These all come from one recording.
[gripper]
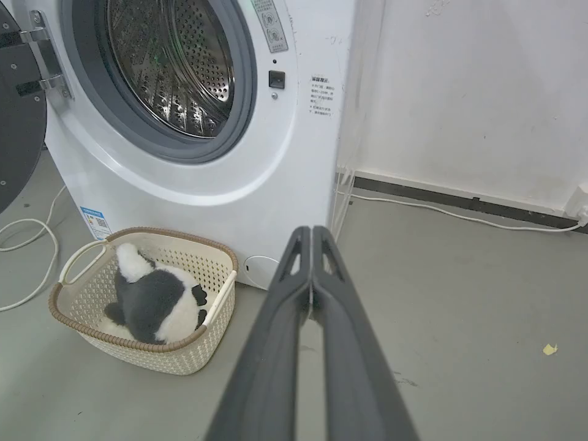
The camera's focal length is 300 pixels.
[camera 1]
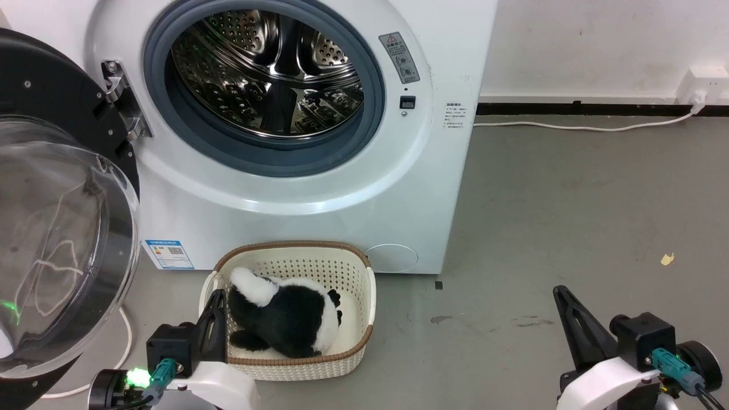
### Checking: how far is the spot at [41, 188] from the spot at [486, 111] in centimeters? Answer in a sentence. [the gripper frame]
The spot at [41, 188] and the spot at [486, 111] are 140.4 centimeters apart.

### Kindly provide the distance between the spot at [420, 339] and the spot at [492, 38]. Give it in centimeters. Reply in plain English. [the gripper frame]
Straight-line distance, the spot at [420, 339] to the spot at [492, 38]: 72.4 centimeters.

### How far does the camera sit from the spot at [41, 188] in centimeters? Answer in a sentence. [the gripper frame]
Along the camera's viewing axis, the spot at [41, 188] is 101.6 centimeters out.

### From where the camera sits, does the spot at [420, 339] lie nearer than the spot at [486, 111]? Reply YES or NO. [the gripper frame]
YES

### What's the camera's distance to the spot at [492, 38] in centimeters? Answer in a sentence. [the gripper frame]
Along the camera's viewing axis, the spot at [492, 38] is 68.2 centimeters out.

